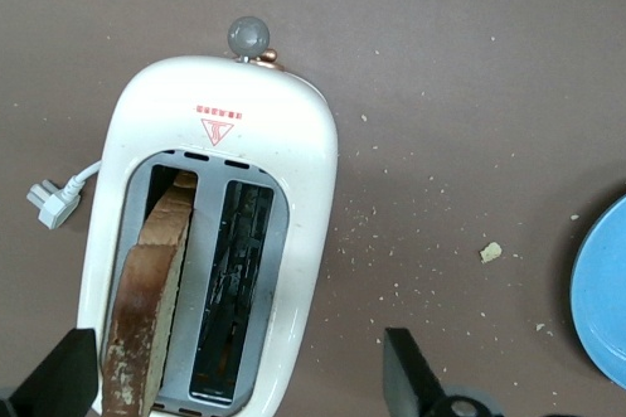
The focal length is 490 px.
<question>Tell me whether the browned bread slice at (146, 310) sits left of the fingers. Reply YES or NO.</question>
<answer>YES</answer>
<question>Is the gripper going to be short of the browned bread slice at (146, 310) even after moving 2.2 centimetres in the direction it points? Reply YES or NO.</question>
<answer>YES</answer>
